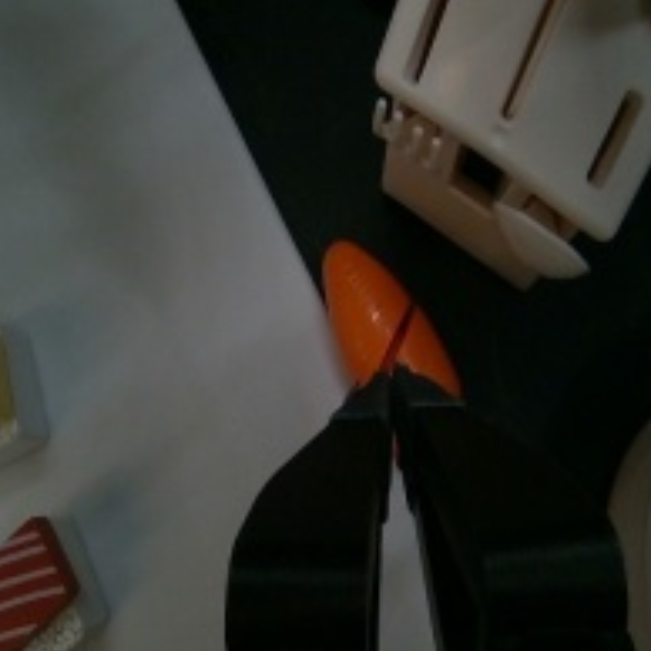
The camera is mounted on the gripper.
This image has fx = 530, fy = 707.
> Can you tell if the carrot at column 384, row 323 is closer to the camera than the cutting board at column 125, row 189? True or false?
true
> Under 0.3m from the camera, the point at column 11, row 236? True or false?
true
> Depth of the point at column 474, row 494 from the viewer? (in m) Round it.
0.08
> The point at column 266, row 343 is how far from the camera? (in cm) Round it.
23
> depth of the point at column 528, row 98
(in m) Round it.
0.13
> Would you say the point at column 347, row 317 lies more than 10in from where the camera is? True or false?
false
